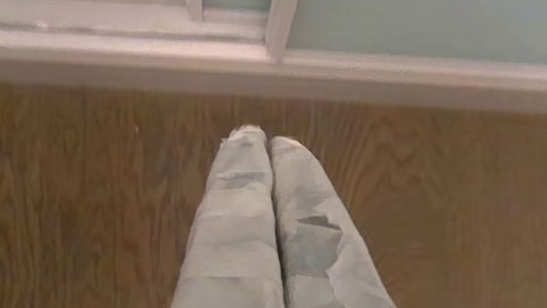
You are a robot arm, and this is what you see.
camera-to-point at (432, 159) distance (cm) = 79
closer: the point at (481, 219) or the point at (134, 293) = point at (134, 293)
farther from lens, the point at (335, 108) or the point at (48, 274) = point at (335, 108)
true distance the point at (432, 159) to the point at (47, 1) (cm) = 49
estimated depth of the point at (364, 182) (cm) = 77
